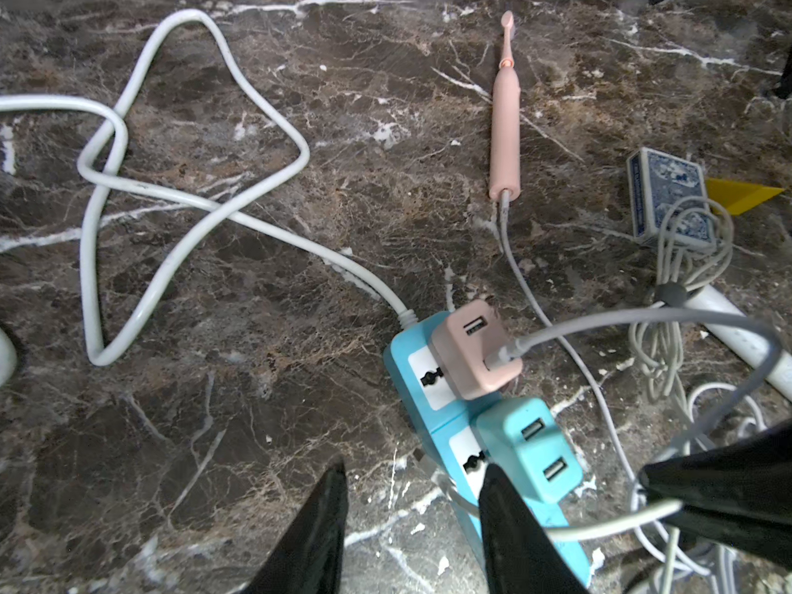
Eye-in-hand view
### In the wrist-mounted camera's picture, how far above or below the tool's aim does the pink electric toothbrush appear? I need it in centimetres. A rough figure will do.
7 cm up

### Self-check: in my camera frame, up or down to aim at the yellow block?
up

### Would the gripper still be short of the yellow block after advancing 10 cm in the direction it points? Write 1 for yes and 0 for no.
1

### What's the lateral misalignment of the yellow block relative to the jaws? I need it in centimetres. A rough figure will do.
31 cm to the right

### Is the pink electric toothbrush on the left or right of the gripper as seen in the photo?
right

